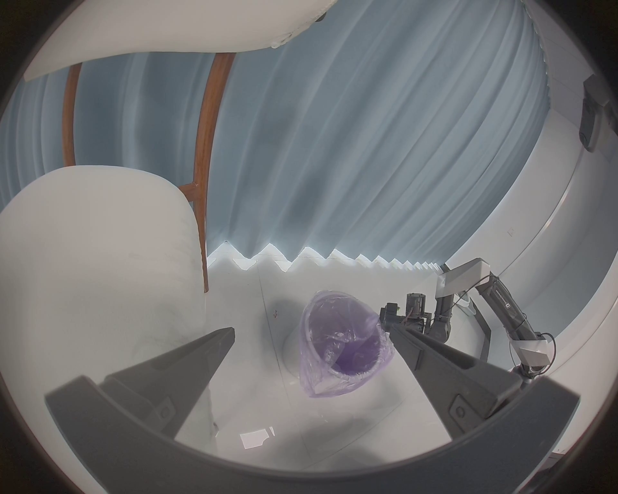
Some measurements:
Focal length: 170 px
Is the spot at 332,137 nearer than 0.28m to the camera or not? no
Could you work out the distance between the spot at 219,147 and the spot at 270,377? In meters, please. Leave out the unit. 0.698
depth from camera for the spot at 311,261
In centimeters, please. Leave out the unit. 87.2
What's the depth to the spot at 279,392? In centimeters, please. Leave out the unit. 40.0
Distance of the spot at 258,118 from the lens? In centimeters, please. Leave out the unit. 39.1
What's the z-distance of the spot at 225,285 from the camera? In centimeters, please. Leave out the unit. 56.8
